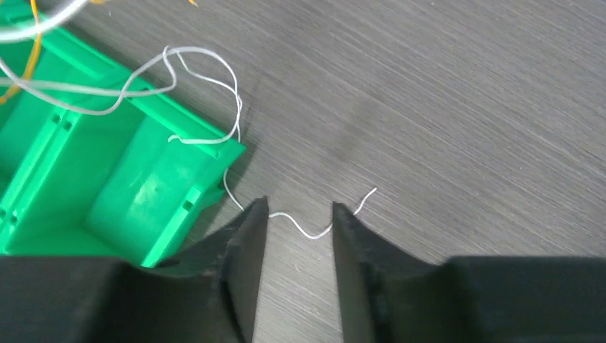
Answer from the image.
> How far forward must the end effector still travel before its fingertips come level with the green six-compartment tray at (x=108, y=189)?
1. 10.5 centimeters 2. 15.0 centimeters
1
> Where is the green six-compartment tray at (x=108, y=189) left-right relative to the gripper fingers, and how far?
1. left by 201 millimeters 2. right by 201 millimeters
1
